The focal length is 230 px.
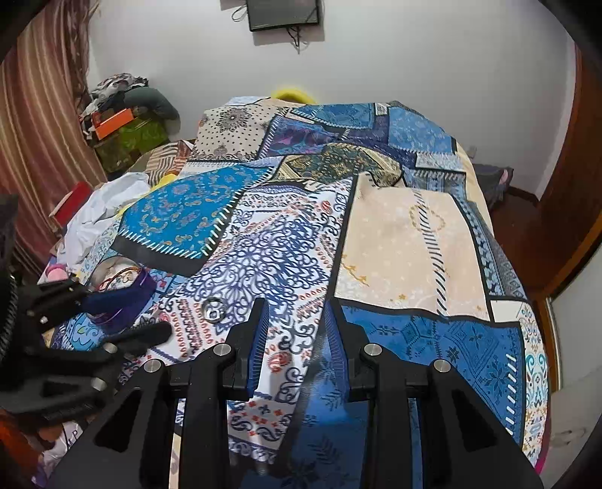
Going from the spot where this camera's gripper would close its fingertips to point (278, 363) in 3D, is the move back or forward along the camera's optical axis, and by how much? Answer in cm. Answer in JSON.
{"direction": "forward", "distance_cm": 1.9}

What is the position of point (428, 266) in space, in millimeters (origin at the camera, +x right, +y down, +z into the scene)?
(133, 18, 201)

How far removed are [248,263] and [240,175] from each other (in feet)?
0.923

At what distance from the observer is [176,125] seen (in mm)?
1477

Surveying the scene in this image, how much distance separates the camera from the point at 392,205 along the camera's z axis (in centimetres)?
27.5

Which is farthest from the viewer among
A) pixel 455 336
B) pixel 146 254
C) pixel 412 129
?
pixel 412 129

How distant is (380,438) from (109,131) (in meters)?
1.748

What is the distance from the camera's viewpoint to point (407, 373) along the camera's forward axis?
66 millimetres

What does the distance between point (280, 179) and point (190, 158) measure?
1.188 ft

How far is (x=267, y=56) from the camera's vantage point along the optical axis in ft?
3.382

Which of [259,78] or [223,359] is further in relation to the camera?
[259,78]

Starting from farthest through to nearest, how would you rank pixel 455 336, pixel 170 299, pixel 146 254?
pixel 146 254 → pixel 170 299 → pixel 455 336

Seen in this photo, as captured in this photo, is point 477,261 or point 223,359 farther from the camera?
point 477,261

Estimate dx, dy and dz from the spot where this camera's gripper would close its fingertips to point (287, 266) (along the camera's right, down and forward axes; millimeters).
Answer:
(-6, -21, 76)

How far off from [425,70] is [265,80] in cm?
97.3

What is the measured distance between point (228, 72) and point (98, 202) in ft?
3.650

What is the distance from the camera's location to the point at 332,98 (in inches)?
46.74

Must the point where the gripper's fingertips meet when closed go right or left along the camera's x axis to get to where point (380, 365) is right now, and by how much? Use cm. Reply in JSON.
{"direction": "right", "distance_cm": 2.9}

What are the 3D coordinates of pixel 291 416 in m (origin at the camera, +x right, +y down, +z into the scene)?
(-0.001, 0.102, 0.115)

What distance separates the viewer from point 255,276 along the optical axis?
0.196 m

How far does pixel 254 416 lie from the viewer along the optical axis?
11.4cm

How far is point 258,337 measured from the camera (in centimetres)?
9.0

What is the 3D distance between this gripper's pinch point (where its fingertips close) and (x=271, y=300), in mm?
55

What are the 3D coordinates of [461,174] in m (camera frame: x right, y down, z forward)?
(0.367, -0.163, 0.391)

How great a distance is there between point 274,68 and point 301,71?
16.5 centimetres

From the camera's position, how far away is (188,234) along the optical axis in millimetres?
305

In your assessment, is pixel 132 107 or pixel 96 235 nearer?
pixel 96 235
